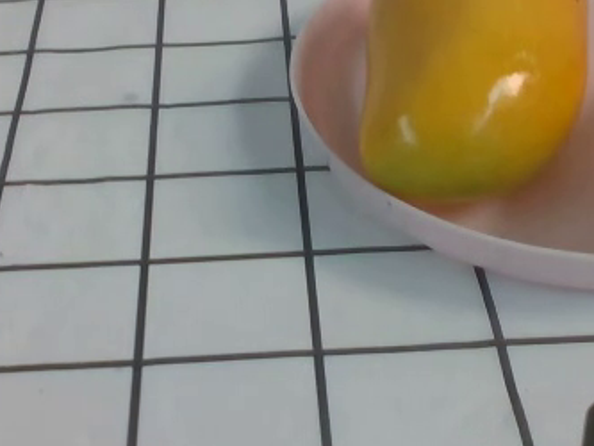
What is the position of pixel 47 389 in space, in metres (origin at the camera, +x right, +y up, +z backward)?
(-0.065, -0.044, -0.280)

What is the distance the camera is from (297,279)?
1.021 feet

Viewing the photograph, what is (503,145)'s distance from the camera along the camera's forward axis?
0.31m

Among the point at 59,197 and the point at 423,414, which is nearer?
the point at 423,414

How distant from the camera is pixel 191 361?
11.30 inches

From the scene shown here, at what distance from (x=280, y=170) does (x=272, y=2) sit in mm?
107

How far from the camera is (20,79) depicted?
39.2cm

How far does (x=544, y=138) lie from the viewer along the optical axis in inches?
12.29

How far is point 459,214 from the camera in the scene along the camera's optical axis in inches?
12.87

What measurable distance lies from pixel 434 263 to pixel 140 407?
0.318 feet

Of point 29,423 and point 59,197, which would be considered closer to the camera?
point 29,423

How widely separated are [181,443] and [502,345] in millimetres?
90

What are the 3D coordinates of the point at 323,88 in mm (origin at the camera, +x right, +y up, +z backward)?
(9, 45, -365)

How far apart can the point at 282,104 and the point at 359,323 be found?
0.11m

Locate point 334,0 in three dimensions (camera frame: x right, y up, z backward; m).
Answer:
(0.013, 0.078, -0.385)

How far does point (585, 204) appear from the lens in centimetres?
33.1

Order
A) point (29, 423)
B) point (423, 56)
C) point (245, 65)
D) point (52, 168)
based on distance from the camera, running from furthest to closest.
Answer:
point (245, 65) → point (52, 168) → point (423, 56) → point (29, 423)

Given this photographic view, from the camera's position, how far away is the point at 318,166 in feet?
1.15

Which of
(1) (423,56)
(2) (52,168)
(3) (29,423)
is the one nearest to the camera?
(3) (29,423)

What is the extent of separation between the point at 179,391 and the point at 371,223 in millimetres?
85

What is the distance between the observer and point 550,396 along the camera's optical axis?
27.8 cm

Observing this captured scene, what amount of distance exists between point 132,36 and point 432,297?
6.85 inches

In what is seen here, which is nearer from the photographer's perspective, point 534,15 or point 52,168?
point 534,15
